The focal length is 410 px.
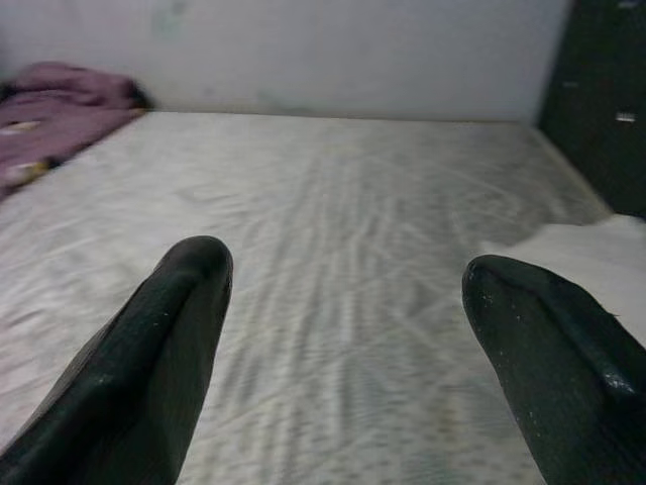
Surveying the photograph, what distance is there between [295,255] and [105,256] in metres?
0.34

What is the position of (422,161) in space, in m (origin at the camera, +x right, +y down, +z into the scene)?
(0.246, -0.201, 1.029)

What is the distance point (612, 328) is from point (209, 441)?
0.47m

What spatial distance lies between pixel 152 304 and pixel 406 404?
47.3cm

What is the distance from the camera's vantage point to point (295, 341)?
1.854ft

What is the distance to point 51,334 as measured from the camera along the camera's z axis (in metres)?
0.58

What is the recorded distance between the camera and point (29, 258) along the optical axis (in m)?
0.73

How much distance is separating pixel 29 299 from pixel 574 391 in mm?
767

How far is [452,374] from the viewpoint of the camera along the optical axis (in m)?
0.52

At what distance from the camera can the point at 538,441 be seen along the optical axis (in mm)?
74

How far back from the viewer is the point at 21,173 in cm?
95.7

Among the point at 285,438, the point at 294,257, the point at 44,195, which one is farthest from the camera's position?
the point at 44,195

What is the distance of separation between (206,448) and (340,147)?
83.5 cm

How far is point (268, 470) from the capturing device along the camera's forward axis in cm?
42.4

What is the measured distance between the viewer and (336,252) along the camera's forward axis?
729 mm

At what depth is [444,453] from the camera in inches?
17.36

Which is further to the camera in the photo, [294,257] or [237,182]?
[237,182]

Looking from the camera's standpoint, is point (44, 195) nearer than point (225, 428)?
No

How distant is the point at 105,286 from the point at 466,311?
683 mm

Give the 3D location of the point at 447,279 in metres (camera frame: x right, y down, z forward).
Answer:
(0.202, 0.062, 0.672)

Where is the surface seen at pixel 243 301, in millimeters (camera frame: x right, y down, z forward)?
(-123, 92, 629)

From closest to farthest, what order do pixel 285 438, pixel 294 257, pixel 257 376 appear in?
pixel 285 438 → pixel 257 376 → pixel 294 257

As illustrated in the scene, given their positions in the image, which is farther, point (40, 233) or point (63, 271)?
point (40, 233)
